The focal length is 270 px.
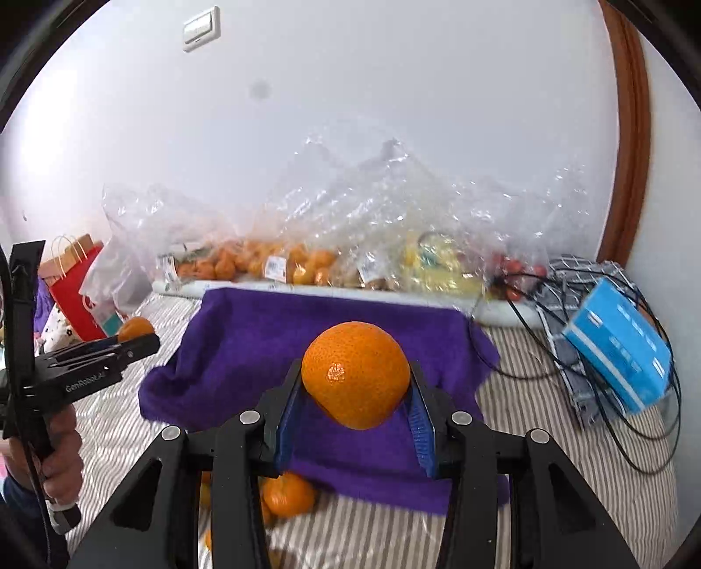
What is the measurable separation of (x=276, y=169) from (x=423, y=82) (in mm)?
286

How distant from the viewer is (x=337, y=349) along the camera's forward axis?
98mm

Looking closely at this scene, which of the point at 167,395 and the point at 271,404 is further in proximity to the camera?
the point at 167,395

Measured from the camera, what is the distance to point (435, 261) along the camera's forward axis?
1.110 ft

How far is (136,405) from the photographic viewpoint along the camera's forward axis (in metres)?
0.25

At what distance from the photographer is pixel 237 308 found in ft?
1.19

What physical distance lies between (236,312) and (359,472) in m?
0.27

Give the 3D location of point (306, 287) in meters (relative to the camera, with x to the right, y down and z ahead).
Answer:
(-0.068, -0.014, 0.371)

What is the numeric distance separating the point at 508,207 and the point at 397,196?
0.16 m

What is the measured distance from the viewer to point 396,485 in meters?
0.16

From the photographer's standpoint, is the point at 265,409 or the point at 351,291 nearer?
the point at 265,409

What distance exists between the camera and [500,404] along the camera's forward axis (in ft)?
0.77

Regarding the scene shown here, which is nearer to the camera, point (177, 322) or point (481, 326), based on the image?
point (481, 326)

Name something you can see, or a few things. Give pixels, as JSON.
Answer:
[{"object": "light-blue box", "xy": [621, 345]}]

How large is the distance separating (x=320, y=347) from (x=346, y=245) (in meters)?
0.33

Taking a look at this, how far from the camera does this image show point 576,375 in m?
0.22

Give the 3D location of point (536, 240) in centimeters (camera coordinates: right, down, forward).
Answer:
(27.6, -8.8, 33.8)

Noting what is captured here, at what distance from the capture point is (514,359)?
27.8 centimetres
